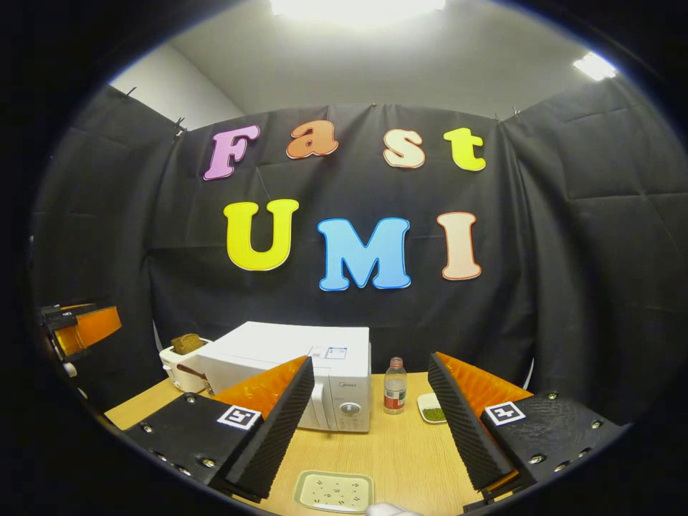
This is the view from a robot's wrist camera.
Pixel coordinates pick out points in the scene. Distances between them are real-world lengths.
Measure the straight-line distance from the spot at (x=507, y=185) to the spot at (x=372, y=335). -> 92.7 centimetres
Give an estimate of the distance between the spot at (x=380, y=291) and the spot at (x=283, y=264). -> 38.0 centimetres
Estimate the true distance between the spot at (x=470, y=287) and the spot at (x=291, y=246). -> 70.9 centimetres
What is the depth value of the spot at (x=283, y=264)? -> 85.3 centimetres
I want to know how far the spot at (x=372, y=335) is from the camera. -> 81.1 centimetres
